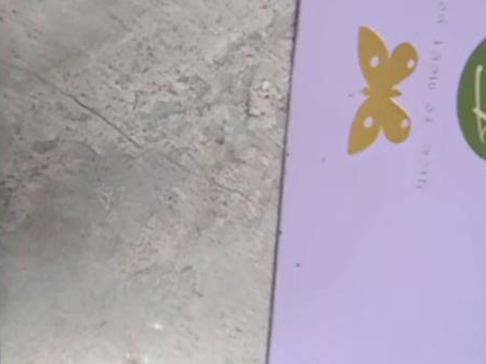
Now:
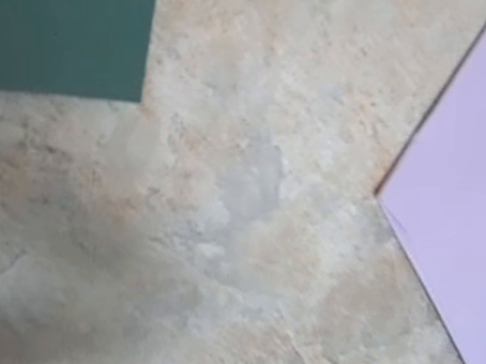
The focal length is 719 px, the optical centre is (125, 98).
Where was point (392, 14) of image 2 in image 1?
[263, 290]
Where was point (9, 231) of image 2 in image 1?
out of view
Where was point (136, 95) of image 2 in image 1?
out of view
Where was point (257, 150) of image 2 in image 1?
out of view
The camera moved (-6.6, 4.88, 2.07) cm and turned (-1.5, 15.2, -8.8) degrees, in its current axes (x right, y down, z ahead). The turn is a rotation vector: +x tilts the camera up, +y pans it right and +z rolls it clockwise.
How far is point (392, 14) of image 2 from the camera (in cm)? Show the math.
Same point in image 1: (263, 290)
Lens distortion: small, but non-square pixels can throw off triangulation
Estimated depth ~ 13.2 cm
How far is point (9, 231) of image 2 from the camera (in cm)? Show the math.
Same point in image 1: out of view, so can't triangulate
Estimated depth ~ 9.3 cm
